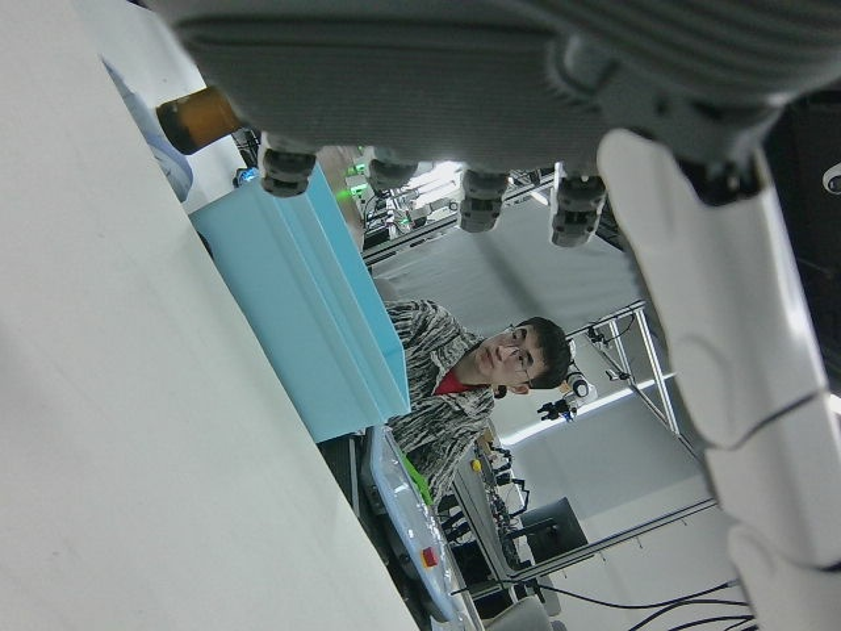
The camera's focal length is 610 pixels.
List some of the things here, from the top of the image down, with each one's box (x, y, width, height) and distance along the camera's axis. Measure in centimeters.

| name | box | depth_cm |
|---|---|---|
| brown bottle | [156, 87, 86, 68] | 89.6 |
| light blue plastic bin | [191, 167, 218, 275] | 66.0 |

